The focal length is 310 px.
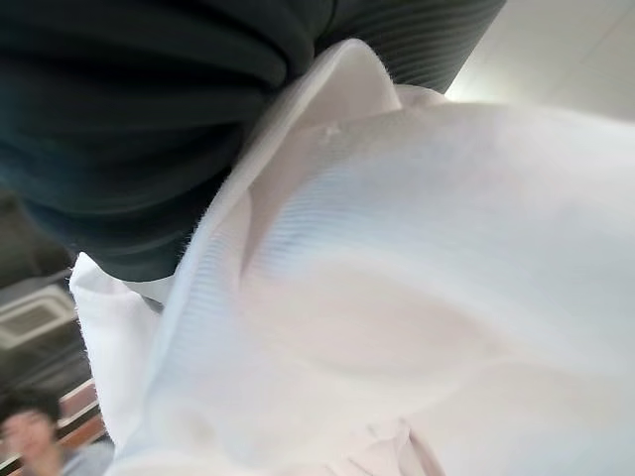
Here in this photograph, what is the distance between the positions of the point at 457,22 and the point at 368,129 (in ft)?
0.23

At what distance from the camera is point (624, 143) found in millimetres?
60

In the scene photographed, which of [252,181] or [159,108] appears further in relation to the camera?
[252,181]

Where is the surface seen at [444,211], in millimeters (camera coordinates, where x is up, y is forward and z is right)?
(9, 67, 30)

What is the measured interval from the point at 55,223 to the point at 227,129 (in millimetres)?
37

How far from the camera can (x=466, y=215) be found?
0.216 ft

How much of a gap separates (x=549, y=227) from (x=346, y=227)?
40 millimetres

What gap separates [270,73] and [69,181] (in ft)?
0.13

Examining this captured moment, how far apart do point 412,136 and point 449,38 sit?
0.07 m

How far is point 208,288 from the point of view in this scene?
0.07m

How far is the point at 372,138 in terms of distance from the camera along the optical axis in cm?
6.7

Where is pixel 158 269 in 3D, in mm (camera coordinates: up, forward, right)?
(-4, 74, -34)

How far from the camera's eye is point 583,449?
103 mm

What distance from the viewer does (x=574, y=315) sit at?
0.07m

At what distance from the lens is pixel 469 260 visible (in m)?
0.07

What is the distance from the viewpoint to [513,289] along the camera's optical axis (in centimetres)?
6.8

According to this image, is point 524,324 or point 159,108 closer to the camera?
point 159,108

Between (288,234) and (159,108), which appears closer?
(159,108)

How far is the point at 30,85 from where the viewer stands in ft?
0.13

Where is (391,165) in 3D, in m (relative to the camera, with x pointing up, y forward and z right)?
(0.018, 0.066, 0.019)
